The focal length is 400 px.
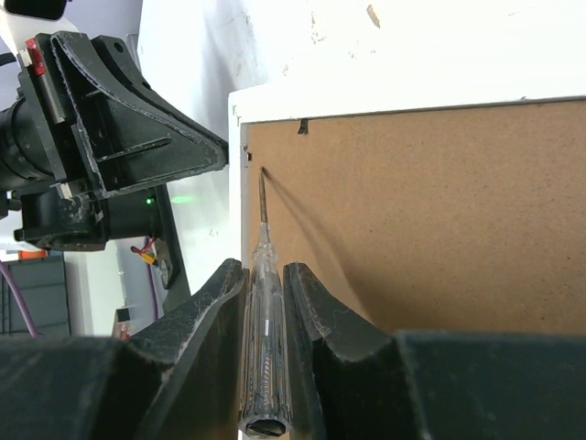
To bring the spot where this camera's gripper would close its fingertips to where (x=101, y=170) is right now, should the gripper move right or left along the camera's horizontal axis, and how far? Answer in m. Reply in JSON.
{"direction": "left", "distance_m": 0.107}

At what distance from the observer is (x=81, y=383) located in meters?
0.030

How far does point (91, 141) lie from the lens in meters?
0.235

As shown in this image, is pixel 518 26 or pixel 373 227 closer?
pixel 518 26

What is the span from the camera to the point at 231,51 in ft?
0.924

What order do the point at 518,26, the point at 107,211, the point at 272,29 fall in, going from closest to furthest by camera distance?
the point at 518,26 < the point at 272,29 < the point at 107,211

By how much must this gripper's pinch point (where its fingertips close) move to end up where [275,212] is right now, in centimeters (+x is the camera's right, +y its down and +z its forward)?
(0.2, -2.2, 5.3)

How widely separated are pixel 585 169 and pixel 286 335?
0.268ft

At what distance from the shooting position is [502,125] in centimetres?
10.0

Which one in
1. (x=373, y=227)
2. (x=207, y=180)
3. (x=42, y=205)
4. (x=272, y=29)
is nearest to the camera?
(x=373, y=227)

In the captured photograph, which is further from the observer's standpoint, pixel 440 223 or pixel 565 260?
pixel 440 223

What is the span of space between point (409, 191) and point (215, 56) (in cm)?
23.6

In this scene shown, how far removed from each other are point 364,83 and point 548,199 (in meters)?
0.073

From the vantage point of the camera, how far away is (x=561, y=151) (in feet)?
0.291

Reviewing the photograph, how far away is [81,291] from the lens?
8.561 ft

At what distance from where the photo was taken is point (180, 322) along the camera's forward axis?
0.276 feet

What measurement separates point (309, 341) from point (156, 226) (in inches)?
18.20

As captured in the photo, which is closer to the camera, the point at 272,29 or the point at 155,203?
the point at 272,29

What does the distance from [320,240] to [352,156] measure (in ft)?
0.131

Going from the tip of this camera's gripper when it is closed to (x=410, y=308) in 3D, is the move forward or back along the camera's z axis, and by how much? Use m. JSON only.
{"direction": "back", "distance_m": 0.019}

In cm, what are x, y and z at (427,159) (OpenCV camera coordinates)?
(4.0, -1.8, 12.2)

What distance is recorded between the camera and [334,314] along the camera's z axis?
0.091 metres

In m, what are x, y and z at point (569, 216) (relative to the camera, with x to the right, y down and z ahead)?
(0.060, -0.001, 0.088)

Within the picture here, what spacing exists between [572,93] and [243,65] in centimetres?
21.7

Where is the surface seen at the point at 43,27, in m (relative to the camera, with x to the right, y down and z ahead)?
(-0.158, -0.122, 0.240)

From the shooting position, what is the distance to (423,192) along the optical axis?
0.124m

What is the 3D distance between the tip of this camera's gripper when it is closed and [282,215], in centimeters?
5.1
